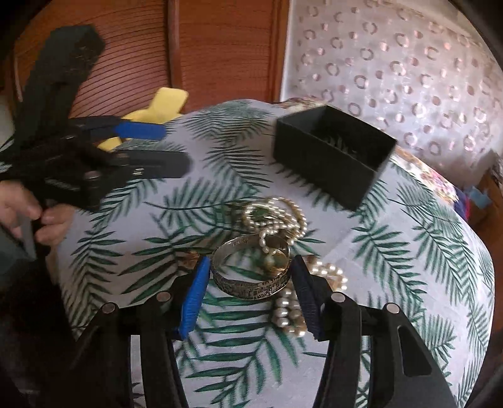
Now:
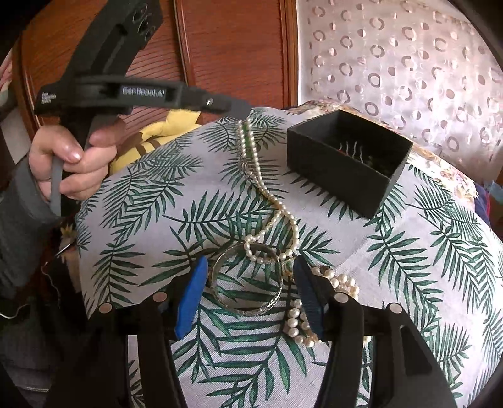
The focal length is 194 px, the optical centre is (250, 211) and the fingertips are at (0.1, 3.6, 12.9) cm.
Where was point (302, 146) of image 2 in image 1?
[291, 137]
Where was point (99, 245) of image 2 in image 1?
[76, 233]
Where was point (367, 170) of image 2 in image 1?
[354, 162]
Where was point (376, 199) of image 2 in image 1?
[361, 192]
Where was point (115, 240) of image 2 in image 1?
[93, 228]
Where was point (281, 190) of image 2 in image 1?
[266, 179]
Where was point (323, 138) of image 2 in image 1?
[311, 131]
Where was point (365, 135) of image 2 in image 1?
[352, 131]
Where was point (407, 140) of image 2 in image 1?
[392, 138]
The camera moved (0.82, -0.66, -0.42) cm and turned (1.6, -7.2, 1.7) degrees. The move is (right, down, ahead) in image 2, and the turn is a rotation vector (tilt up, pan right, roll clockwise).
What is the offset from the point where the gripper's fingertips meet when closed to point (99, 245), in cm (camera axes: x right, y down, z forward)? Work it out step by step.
Same point in image 1: (76, 233)
Lens distortion: too large to triangulate
Depth by eye ≈ 18.7 cm
Right of the camera ≈ -19.1 cm
Down from the camera ≈ 4.3 cm
Offset = (right, down, depth) - fingertips = (-19.1, 4.3, 18.7) - (0.1, 3.6, 12.9) = (-19.2, 0.7, 5.8) cm
If I closed now, would that point be between the fingertips? no
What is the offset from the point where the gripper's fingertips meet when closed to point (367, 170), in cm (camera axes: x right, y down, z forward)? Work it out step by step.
Same point in image 1: (354, 162)
Lens distortion: too large to triangulate
Depth by eye ≈ 14.8 cm
Right of the camera ≈ 10.5 cm
Down from the camera ≈ -3.7 cm
Offset = (right, down, depth) - fingertips = (10.5, -3.7, 14.8) - (0.1, 3.6, 12.9) = (10.4, -7.3, 1.9) cm
If I closed now, would that point be between the fingertips? no
